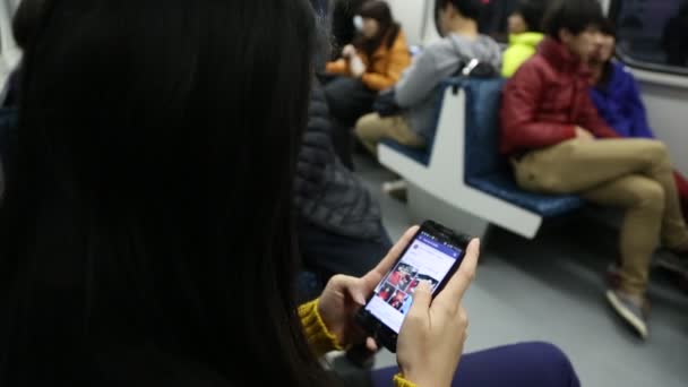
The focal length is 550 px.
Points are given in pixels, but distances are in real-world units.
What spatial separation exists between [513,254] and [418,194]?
522 millimetres

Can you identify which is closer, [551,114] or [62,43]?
[62,43]

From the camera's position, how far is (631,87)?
8.18ft

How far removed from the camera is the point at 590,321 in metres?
2.01

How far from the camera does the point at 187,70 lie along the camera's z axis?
0.42 metres

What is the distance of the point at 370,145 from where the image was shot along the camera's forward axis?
3.10 m

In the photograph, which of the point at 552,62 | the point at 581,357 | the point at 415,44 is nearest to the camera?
the point at 581,357

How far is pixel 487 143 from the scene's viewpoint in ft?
7.68

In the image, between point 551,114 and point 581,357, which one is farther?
point 551,114

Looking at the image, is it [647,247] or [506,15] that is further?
[506,15]

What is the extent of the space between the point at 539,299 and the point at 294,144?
1.89m

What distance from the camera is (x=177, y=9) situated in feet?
1.39

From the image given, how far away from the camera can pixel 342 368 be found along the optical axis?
161 cm

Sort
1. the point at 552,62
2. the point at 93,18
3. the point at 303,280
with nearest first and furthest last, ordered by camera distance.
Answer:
the point at 93,18 < the point at 303,280 < the point at 552,62

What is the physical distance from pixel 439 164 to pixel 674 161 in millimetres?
1089

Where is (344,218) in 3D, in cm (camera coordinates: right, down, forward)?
(0, 6, 134)

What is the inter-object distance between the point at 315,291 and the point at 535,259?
4.83 feet

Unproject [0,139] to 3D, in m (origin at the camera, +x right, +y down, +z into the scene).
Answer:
(-0.67, -0.10, 1.07)

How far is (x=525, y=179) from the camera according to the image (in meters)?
2.20

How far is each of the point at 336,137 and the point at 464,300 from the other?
148 cm

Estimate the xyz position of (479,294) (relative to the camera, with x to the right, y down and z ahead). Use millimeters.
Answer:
(525, 393, 2141)

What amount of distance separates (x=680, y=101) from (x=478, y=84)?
0.97 meters

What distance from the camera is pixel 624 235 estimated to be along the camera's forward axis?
2.06 m
